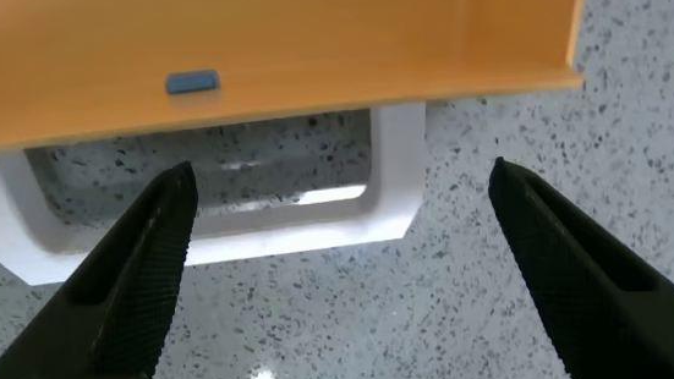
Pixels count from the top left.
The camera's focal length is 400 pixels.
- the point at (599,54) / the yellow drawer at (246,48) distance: 13.9 centimeters
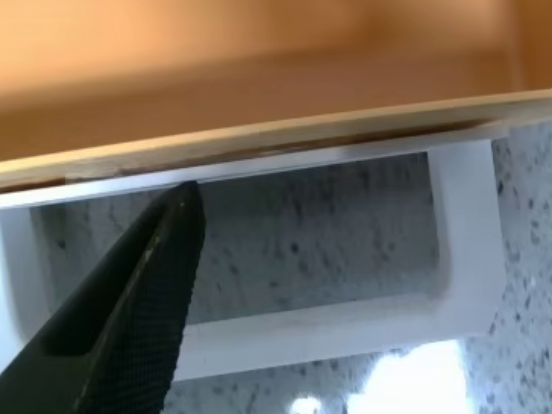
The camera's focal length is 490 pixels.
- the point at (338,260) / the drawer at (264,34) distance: 7.7 centimeters
